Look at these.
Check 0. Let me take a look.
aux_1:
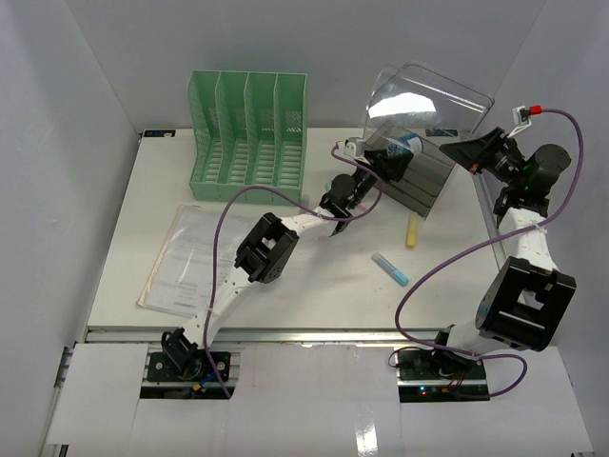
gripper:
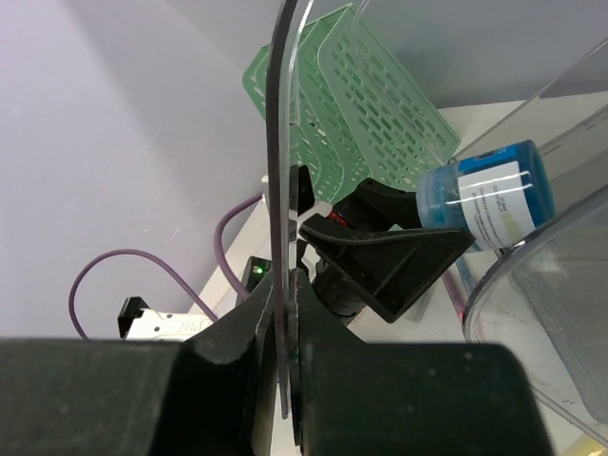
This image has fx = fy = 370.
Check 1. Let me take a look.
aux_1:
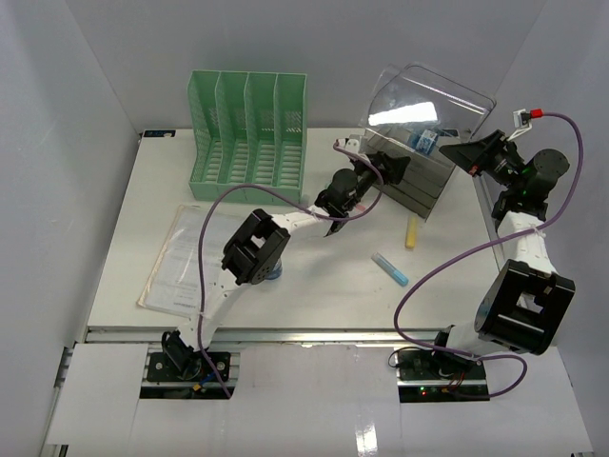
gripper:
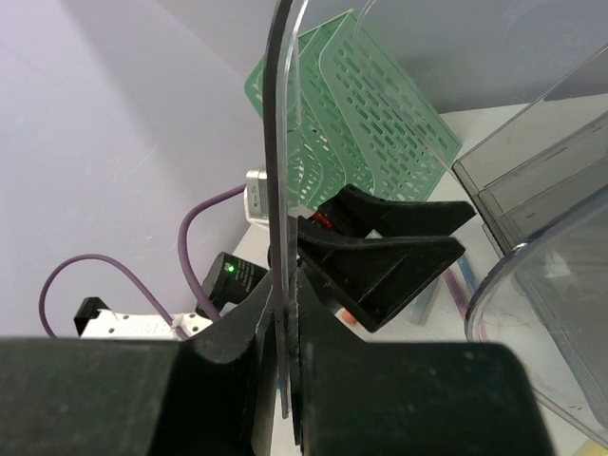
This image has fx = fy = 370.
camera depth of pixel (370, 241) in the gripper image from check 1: 26.7 centimeters
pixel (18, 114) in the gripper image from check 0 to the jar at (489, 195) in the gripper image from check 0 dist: 93.4 centimeters
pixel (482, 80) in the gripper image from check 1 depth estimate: 57.1 centimeters
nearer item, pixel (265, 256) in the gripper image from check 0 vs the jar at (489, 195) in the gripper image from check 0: The jar at (489, 195) in the gripper image from check 0
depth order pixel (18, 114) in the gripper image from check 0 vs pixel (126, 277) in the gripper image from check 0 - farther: Pixel (126, 277) in the gripper image from check 0
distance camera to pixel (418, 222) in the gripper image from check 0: 32.6 centimeters
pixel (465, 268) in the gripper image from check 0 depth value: 46.7 centimeters
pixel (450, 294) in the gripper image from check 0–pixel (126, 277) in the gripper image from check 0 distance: 81.1 centimeters
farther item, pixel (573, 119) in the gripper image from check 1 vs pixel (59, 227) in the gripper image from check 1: Pixel (59, 227) in the gripper image from check 1
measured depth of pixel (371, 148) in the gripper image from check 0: 52.7 centimeters
